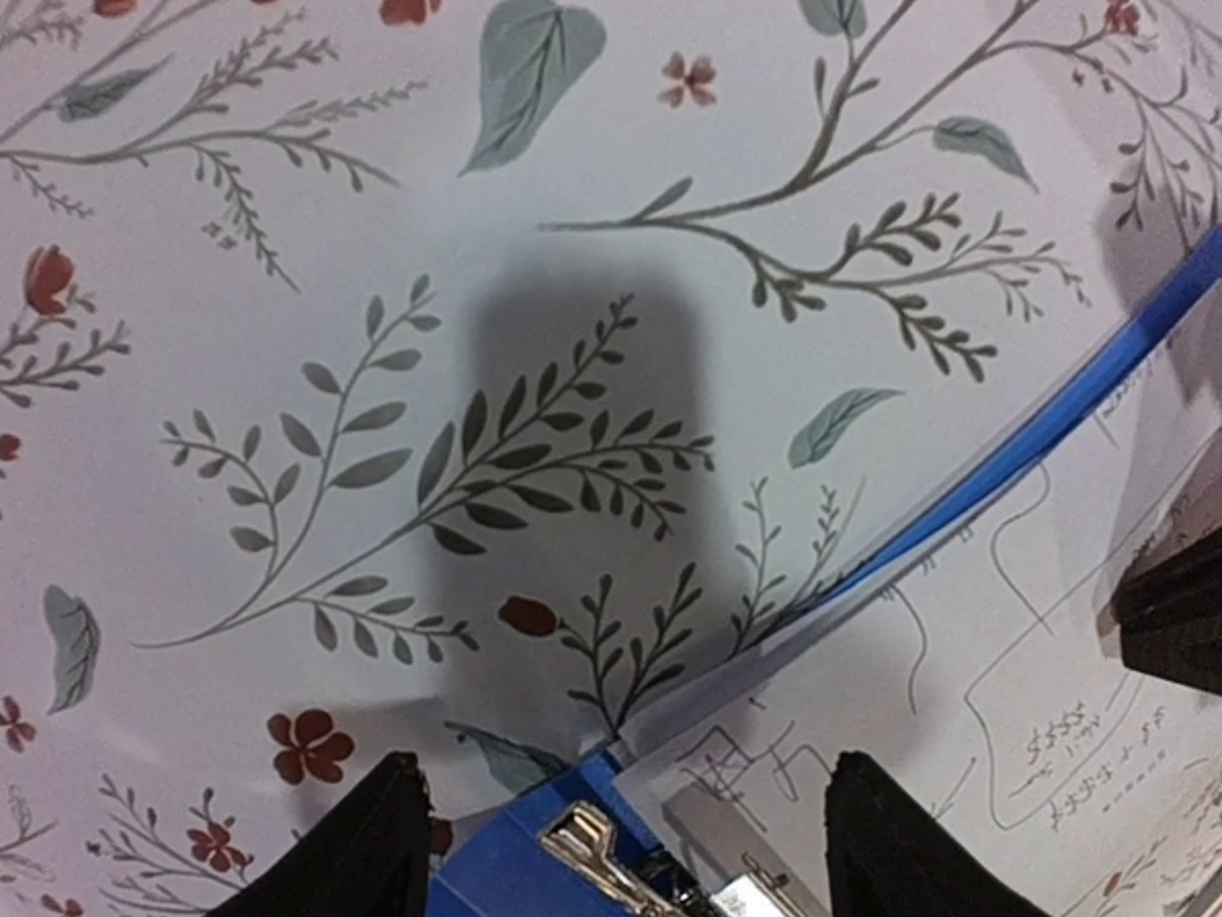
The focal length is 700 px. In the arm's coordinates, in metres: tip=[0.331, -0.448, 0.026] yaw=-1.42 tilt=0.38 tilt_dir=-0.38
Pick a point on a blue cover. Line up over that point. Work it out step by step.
Blue cover: pixel (501, 885)
Going straight down, the gripper lands at: (600, 717)
Offset right in the picture ≈ -0.020 m
Offset up in the picture ≈ -0.038 m
Picture right, in the arm's axes = (cos(yaw), sin(yaw)) = (cos(-1.42), sin(-1.42)) = (0.150, -0.989)
Picture up, in the arm's axes = (-sin(yaw), cos(yaw)) = (0.989, 0.150)
Move = offset right · picture right + offset up · picture up = -0.020 · (0.150, -0.989) + (-0.038) · (0.989, 0.150) = (-0.041, 0.014) m
New position = tip + move = (0.331, -0.448) + (-0.041, 0.014) = (0.290, -0.434) m
Distance to move = √((-0.041)² + 0.014²) = 0.043 m
Lined up before the move (within 0.02 m)? 0.043 ≥ 0.02, so no
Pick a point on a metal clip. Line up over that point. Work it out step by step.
Metal clip: pixel (583, 833)
Going straight down, the gripper lands at: (600, 717)
Offset right in the picture ≈ -0.004 m
Offset up in the picture ≈ -0.024 m
Picture right, in the arm's axes = (cos(yaw), sin(yaw)) = (cos(-1.42), sin(-1.42)) = (0.150, -0.989)
Picture up, in the arm's axes = (-sin(yaw), cos(yaw)) = (0.989, 0.150)
Move = offset right · picture right + offset up · picture up = -0.004 · (0.150, -0.989) + (-0.024) · (0.989, 0.150) = (-0.024, 0.000) m
New position = tip + move = (0.331, -0.448) + (-0.024, 0.000) = (0.307, -0.448) m
Distance to move = √((-0.024)² + 0.000²) = 0.024 m
Lined up before the move (within 0.02 m)? 0.024 ≥ 0.02, so no
